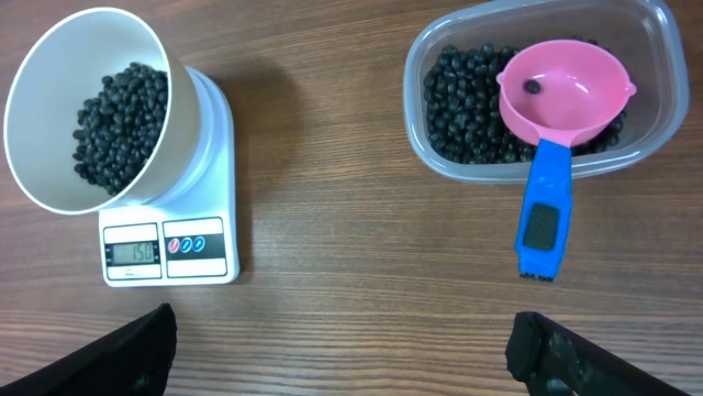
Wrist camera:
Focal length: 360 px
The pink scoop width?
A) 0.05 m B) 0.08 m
B)
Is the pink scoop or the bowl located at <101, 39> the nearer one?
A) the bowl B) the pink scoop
B)
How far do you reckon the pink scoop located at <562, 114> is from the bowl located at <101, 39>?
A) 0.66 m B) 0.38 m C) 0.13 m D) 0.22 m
B)
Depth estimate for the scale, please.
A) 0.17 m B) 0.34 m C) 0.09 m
B)
